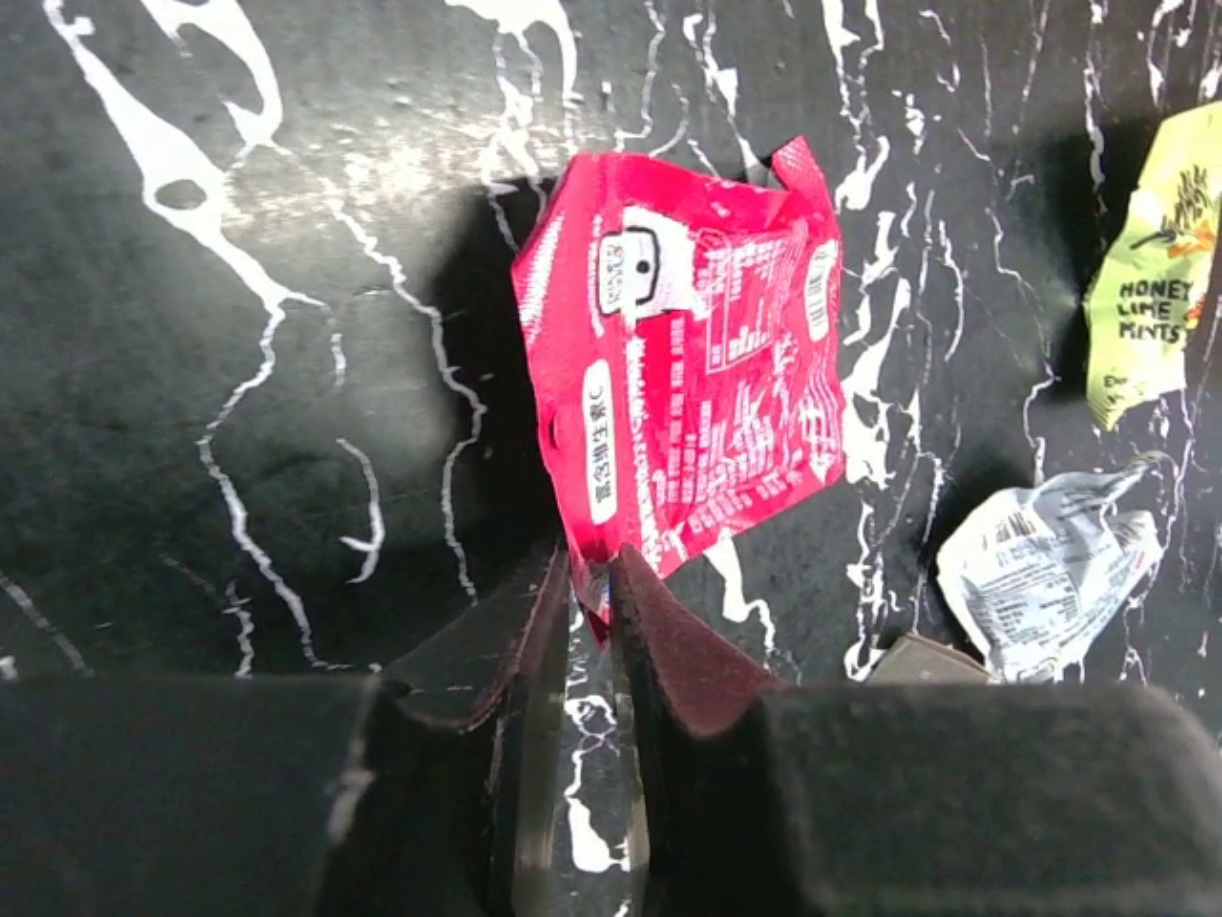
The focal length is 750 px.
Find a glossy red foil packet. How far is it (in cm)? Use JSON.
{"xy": [697, 383], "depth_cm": 15.6}
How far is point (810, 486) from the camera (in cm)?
18.7
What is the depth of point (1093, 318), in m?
0.248
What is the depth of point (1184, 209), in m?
0.238
